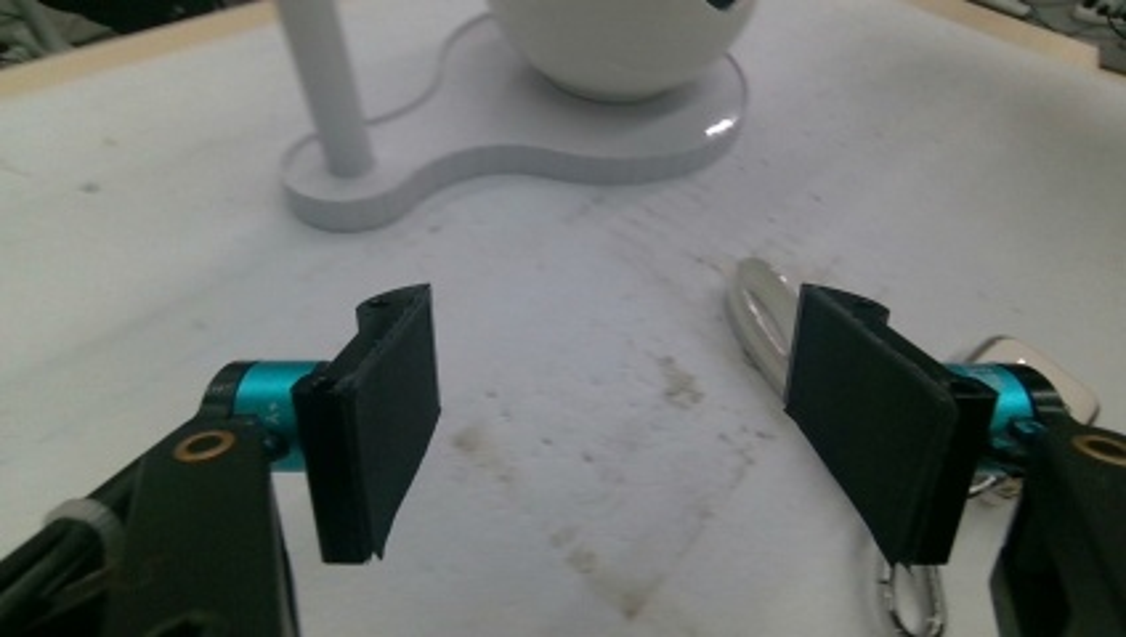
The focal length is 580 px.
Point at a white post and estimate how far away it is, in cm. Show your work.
Location: (346, 155)
Opposite edges: (306, 92), (352, 78)
Size in the image = sqrt((352 - 306)^2 + (92 - 78)^2) = 48 px
True size ≈ 1.8 cm
Distance from the camera = focal length * true size / size in the image = 580 * 1.8 / 48 = 21.8 cm
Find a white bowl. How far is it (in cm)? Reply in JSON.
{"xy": [620, 49], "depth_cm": 25.1}
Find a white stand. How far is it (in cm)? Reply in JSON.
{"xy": [489, 123], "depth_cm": 27.6}
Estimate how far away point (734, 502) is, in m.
0.18
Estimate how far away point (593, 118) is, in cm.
28.5
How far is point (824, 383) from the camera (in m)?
0.10
